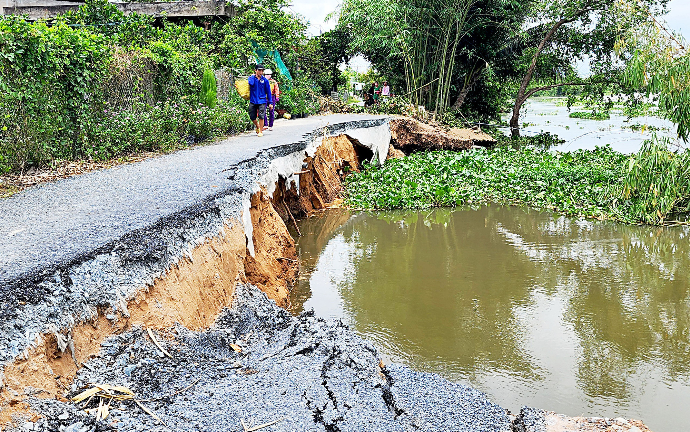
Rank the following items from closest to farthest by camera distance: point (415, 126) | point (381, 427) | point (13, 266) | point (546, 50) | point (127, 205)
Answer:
1. point (381, 427)
2. point (13, 266)
3. point (127, 205)
4. point (415, 126)
5. point (546, 50)

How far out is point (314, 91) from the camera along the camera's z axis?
1956 centimetres

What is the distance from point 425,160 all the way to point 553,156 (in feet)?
11.1

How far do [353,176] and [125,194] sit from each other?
23.8 ft

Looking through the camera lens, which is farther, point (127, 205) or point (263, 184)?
point (263, 184)

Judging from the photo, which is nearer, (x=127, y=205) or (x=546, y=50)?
(x=127, y=205)

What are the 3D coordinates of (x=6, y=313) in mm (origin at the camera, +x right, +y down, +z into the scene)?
(-1740, 500, 2531)

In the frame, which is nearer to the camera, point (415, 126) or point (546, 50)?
point (415, 126)

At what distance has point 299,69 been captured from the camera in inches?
803

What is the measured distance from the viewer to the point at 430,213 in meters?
9.61

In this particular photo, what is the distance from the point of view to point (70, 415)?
2299 mm

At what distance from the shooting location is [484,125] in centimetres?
2264

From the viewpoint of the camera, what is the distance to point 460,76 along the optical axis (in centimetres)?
2112

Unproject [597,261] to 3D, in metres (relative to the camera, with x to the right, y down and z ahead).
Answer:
(3.45, 0.62, 6.75)

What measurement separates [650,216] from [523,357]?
222 inches

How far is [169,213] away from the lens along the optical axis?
4.46m

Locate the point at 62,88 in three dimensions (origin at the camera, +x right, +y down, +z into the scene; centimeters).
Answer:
(-390, -176, 681)

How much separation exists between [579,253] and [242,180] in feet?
15.9

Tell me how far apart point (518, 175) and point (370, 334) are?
7.68 meters

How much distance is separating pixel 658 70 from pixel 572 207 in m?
2.75

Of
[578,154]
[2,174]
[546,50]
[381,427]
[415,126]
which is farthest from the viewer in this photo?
[546,50]

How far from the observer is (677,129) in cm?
878

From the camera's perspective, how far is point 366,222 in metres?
9.20
